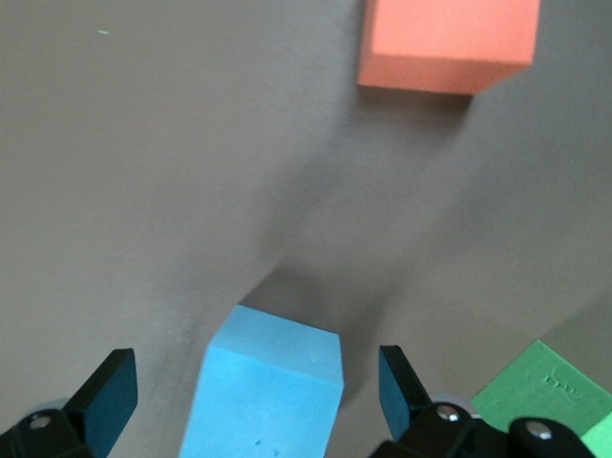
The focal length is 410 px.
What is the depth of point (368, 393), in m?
0.225
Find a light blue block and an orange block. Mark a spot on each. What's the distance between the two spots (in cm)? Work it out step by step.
Light blue block: pixel (272, 382), depth: about 17.0 cm
Orange block: pixel (451, 21), depth: about 15.4 cm
Gap across the image: about 15.8 cm
Depth gap = 17.0 - 15.4 = 1.6 cm
Total distance = sqrt(gap across the image^2 + depth gap^2) = sqrt(15.8^2 + 1.6^2) = 15.9 cm
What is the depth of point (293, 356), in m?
0.183
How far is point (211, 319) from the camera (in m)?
0.231
